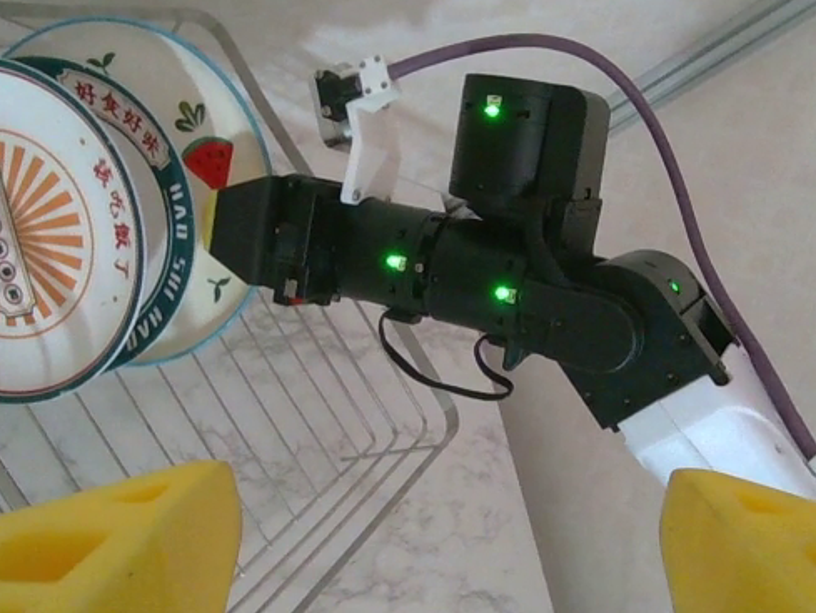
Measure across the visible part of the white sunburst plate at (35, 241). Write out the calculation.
Real size: about 17.4 cm
Edges: (30, 69), (30, 401)
Size in the image = 401 - 69 = 332 px
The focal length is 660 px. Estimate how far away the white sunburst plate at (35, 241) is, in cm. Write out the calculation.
Distance from the camera = focal length * real size / size in the image = 660 * 17.4 / 332 = 34.6 cm
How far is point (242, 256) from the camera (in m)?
0.346
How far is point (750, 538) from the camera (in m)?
0.070
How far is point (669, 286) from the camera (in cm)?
28.0
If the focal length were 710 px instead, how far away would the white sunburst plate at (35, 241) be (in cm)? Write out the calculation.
Distance from the camera = focal length * real size / size in the image = 710 * 17.4 / 332 = 37.2 cm
